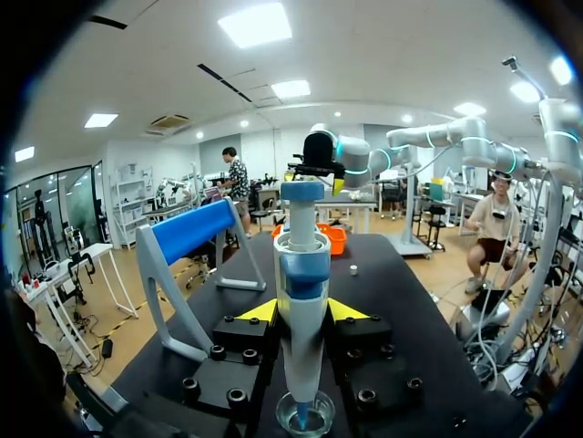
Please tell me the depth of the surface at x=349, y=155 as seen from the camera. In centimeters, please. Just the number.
54.7
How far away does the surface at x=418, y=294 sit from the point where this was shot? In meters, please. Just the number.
0.447
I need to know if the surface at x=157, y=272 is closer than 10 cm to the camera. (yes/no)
no
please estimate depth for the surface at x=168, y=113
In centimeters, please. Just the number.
261.4
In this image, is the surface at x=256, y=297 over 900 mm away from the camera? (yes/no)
no
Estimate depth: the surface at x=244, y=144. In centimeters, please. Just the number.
537.7
